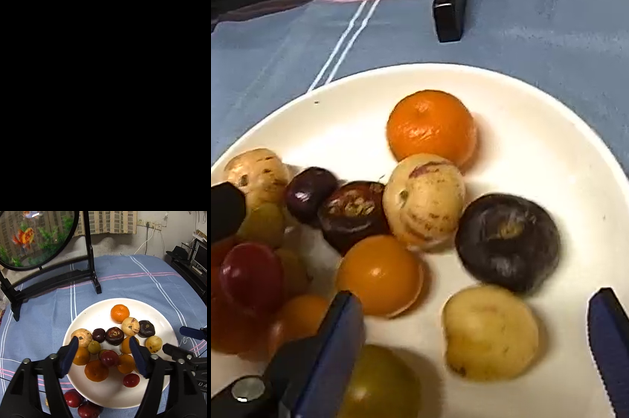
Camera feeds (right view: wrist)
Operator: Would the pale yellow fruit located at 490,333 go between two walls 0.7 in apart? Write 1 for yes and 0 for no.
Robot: 0
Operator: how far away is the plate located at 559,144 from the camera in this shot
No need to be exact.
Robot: Close to 8 in.
